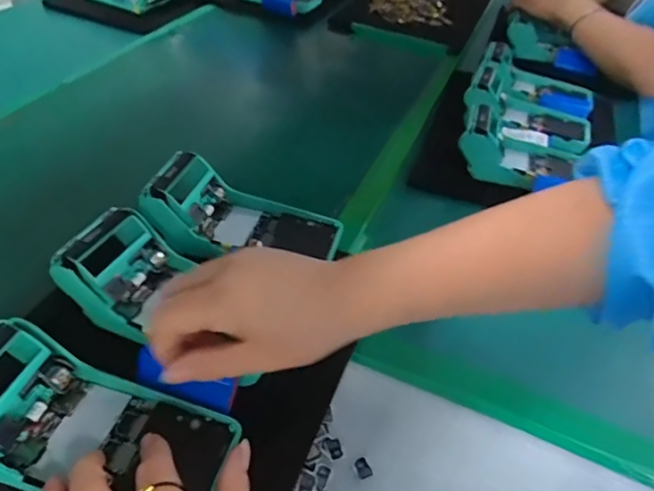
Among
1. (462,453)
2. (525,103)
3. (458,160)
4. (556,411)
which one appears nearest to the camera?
(462,453)

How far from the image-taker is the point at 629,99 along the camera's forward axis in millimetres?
814

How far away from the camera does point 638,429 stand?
0.386m

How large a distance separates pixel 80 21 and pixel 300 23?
407 millimetres

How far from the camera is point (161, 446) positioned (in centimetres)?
29.8

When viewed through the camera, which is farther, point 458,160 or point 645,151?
point 458,160

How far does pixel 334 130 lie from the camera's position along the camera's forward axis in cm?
76.4

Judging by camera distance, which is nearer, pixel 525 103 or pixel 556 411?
pixel 556 411

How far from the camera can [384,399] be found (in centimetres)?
38.8

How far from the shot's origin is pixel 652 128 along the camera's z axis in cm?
81.0

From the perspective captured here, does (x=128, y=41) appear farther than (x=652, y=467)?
Yes

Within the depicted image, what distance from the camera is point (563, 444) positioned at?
375mm

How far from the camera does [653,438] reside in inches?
15.00

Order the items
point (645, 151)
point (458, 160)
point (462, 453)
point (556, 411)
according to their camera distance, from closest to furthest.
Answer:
point (645, 151), point (462, 453), point (556, 411), point (458, 160)

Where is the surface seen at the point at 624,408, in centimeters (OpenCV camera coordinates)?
(23.3, 12.8, 39.4)

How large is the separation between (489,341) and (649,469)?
142 millimetres

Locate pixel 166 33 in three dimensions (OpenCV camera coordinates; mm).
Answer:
(-283, -373, 885)

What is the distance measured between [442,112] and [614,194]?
0.374m

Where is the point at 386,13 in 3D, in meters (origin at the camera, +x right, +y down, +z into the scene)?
(0.116, -0.450, 0.977)

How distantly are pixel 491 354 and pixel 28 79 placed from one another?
91.5 centimetres

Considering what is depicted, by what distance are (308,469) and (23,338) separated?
0.663 feet

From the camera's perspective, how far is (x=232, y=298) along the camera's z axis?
0.271 m

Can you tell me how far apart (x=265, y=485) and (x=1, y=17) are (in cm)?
99.2
